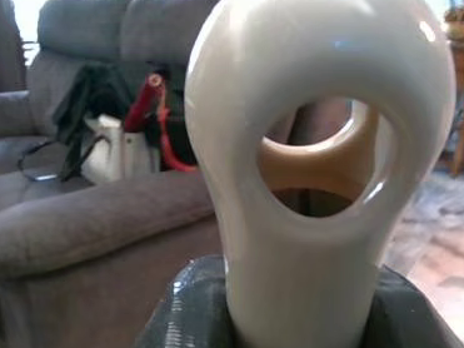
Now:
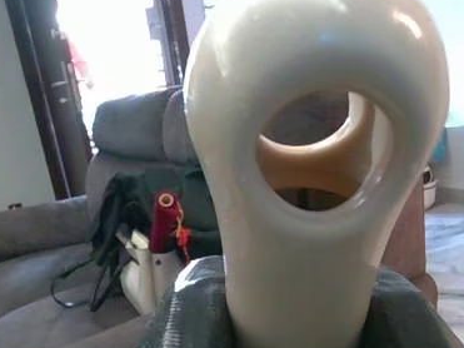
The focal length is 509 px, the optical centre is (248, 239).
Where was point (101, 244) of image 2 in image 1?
[69, 126]
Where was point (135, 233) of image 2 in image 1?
[103, 117]
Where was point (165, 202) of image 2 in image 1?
[154, 81]
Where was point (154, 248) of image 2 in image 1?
[127, 127]
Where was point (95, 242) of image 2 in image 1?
[62, 124]
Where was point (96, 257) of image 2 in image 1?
[63, 137]
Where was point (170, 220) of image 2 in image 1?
[154, 99]
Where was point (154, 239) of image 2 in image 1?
[129, 119]
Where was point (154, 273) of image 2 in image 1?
[124, 150]
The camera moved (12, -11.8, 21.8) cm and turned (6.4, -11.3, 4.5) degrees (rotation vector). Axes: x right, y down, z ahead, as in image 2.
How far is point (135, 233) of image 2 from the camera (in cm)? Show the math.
In image 1: (103, 117)
Lens distortion: small
Corrected for the turn = (103, 117) rotated by (-6.4, 11.3, -4.5) degrees = (202, 186)
Shift in x = 202 − 135 = 67 px
Pixels from centre = 202 − 248 = -46 px
Depth = (focal length × move right − pixels from centre × move ahead) ÷ shift = (509 × 12 − (-46) × 21.8) ÷ 67 = (6108 − (-1002.8)) ÷ 67 = 7110.8 ÷ 67 = 106.1 cm
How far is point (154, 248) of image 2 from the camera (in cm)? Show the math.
In image 1: (127, 127)
Lens distortion: small
Corrected for the turn = (127, 127) rotated by (-6.4, 11.3, -4.5) degrees = (225, 193)
Shift in x = 225 − 154 = 71 px
Pixels from centre = 225 − 248 = -23 px
Depth = (focal length × move right − pixels from centre × move ahead) ÷ shift = (509 × 12 − (-23) × 21.8) ÷ 71 = (6108 − (-501.4)) ÷ 71 = 6609.4 ÷ 71 = 93.1 cm
